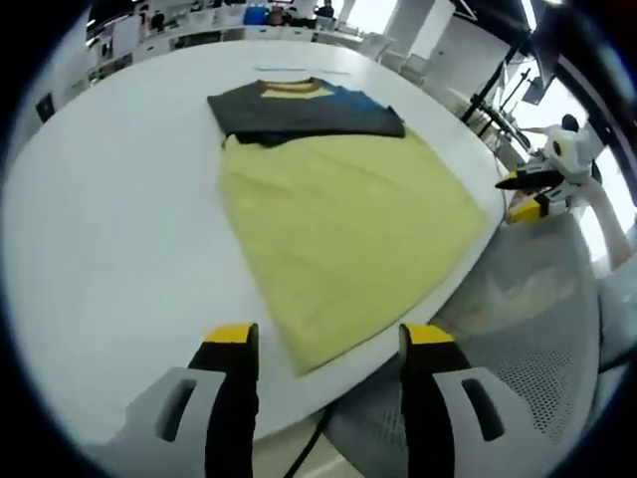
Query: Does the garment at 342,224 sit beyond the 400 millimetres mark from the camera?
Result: no
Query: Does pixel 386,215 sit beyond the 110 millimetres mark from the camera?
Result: yes
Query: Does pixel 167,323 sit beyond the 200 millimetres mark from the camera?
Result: no
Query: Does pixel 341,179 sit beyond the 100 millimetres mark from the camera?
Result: yes
